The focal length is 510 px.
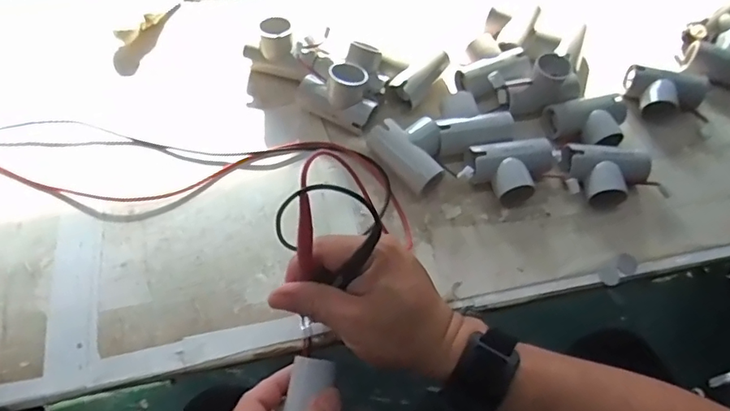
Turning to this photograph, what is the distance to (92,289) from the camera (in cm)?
42.2

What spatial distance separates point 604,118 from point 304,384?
0.366m

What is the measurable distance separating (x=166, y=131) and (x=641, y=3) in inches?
22.95

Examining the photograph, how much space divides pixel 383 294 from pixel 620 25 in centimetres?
51.7

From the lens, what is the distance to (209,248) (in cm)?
44.2

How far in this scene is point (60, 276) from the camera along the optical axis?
42.7 centimetres

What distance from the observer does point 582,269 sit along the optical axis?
1.442 feet

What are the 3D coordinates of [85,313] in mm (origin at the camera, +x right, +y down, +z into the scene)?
(-218, 84, 411)

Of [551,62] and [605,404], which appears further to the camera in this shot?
[551,62]

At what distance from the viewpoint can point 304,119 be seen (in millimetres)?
505

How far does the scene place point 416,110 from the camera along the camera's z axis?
20.12 inches

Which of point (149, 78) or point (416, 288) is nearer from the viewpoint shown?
point (416, 288)

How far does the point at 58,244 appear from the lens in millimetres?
441

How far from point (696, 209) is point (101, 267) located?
0.526 m

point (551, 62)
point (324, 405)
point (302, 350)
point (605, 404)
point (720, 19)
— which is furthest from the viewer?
point (720, 19)

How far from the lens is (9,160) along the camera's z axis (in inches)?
18.75

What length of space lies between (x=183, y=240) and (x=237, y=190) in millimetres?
64

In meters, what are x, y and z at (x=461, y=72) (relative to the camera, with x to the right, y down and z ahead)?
(0.098, -0.134, 0.512)

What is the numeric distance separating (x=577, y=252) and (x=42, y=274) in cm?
45.0

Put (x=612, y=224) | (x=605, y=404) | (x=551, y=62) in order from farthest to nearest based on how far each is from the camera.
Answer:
(x=551, y=62), (x=612, y=224), (x=605, y=404)

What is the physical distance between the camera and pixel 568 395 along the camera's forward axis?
322 millimetres

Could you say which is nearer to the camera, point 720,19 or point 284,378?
point 284,378

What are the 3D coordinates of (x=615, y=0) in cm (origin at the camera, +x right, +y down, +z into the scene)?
(32.4, -26.5, 64.3)
